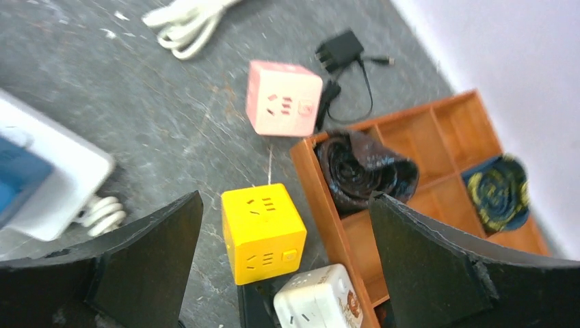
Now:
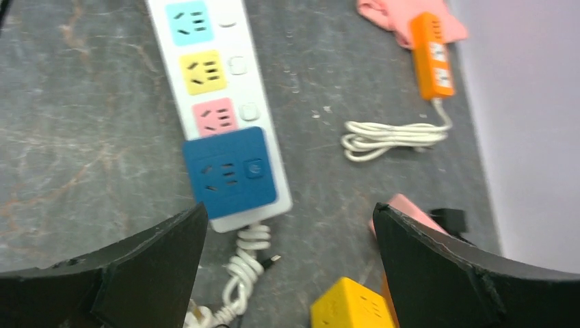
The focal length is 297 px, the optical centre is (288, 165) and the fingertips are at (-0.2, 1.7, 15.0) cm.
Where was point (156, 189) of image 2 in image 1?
out of view
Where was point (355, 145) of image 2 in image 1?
[175, 38]
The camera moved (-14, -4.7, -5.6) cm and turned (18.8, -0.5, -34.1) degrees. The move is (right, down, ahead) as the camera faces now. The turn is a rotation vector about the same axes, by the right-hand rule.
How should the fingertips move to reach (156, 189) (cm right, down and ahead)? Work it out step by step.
Match in image 1: out of view, so can't triangulate
Depth by eye ≈ 28.1 cm
Right of the camera = (x − centre x) × depth ÷ focal length = (156 − 288) × 28.1 ÷ 297 = -12.5 cm
Down from the camera = (y − centre y) × depth ÷ focal length = (189 − 165) × 28.1 ÷ 297 = 2.3 cm
From the fingertips = (right, down, depth) − fingertips = (-12.5, 2.3, 28.1) − (-0.2, 1.7, 15.0) = (-12.3, 0.6, 13.1) cm
If I closed now, would that point be between the fingertips? no
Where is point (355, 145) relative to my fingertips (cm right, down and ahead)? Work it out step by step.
Match in image 1: (175, 38)
Lens distortion: small
With the camera's turn undone = (175, 38) rotated by (-18.8, 0.5, 34.1) degrees = (244, 102)
Disparity in x = 244 − 355 = -111 px
Pixels from centre = 244 − 288 = -44 px
Depth = (focal length × move right − pixels from centre × move ahead) ÷ disparity = (297 × (-14) − (-44) × (-5.6)) ÷ (-111) = (-4158 − 246.4) ÷ (-111) = -4404.4 ÷ (-111) = 39.7 cm
Right of the camera = (x − centre x) × depth ÷ focal length = (355 − 288) × 39.7 ÷ 297 = 9.0 cm
Down from the camera = (y − centre y) × depth ÷ focal length = (145 − 165) × 39.7 ÷ 297 = -2.7 cm
From the fingertips = (right, down, depth) − fingertips = (9.0, -2.7, 39.7) − (-0.2, 1.7, 15.0) = (9.2, -4.4, 24.7) cm
If I closed now, would that point be between the fingertips? no
